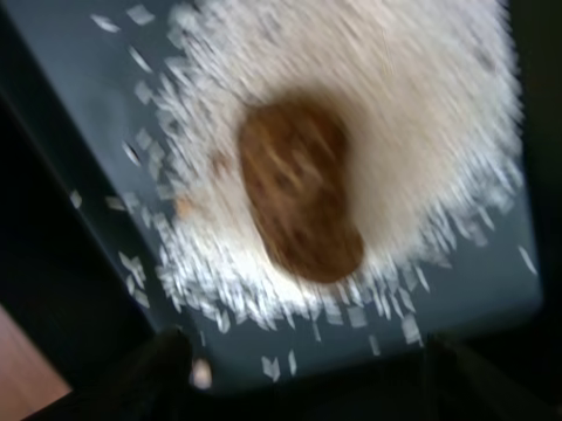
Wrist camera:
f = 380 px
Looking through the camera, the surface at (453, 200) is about 13.5 centimetres away.
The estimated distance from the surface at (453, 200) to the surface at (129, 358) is 11.5 centimetres.
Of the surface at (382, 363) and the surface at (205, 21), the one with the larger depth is the surface at (382, 363).
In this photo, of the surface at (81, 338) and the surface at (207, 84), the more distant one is the surface at (81, 338).
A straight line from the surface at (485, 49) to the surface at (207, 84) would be 9.0 centimetres long.
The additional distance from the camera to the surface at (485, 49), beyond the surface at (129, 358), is 3.8 centimetres.
